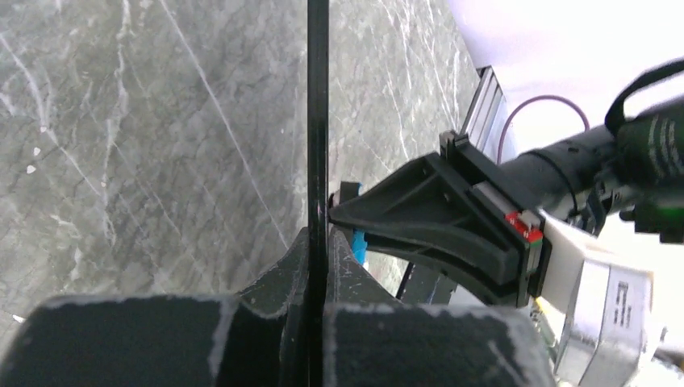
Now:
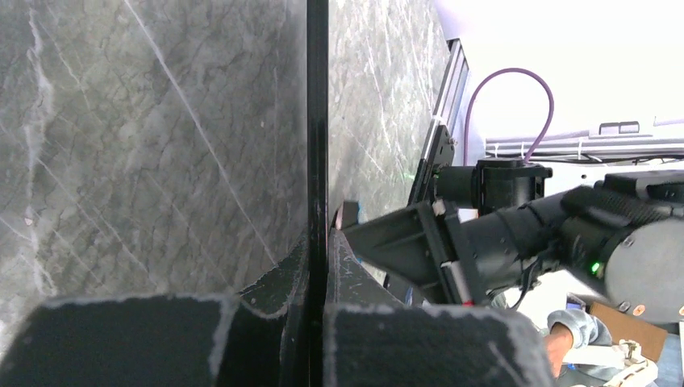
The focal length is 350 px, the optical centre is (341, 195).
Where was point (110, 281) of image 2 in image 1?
[153, 237]
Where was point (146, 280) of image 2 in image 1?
[179, 241]
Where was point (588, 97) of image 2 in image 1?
hidden
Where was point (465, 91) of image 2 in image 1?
[498, 115]
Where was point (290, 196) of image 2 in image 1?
[305, 193]
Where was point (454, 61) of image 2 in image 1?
[485, 87]
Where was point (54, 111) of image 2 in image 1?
[127, 111]
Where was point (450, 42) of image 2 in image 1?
[481, 69]
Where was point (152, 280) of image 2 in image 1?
[184, 243]
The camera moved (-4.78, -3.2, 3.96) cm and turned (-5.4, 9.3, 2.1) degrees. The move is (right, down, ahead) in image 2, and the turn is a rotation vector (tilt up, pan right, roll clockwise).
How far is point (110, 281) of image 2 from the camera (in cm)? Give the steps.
Match in image 1: (153, 237)
Lens distortion: small
With the camera's turn undone = (153, 237) rotated by (5.4, -9.3, -2.1) degrees = (75, 215)
Disparity in y = 215 - 281 = -66 px
Pixels from centre = 215 - 195 = 20 px
Depth = (focal length × move down - pixels from centre × move ahead) / disparity = (350 × (-3.2) - 20 × 3.96) / (-66) = (-1120 - 79.2) / (-66) = -1199.2 / (-66) = 18.2 cm
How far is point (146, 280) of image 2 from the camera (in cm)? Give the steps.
Match in image 1: (179, 241)
Lens distortion: small
With the camera's turn undone = (179, 241) rotated by (5.4, -9.3, -2.1) degrees = (107, 218)
Disparity in y = 218 - 280 = -62 px
Pixels from centre = 218 - 195 = 23 px
Depth = (focal length × move down - pixels from centre × move ahead) / disparity = (350 × (-3.2) - 23 × 3.96) / (-62) = (-1120 - 91.08) / (-62) = -1211.08 / (-62) = 19.5 cm
